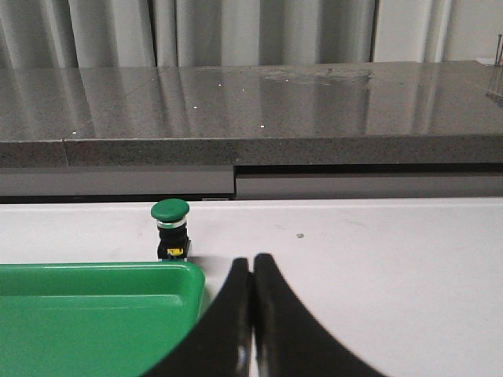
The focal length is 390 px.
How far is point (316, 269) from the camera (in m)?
0.419
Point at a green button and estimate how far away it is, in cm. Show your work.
Pixel: (168, 210)
Endpoints: (151, 210), (188, 210)
Size in pixels = 188 - 151 = 37 px
Actual size ~ 3.7 cm
Depth = focal length * actual size / size in pixels = 390 * 3.7 / 37 = 39.0 cm
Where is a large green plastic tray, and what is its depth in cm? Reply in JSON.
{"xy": [89, 318], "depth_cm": 36.2}
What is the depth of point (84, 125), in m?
0.584
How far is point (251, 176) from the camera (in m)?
0.556
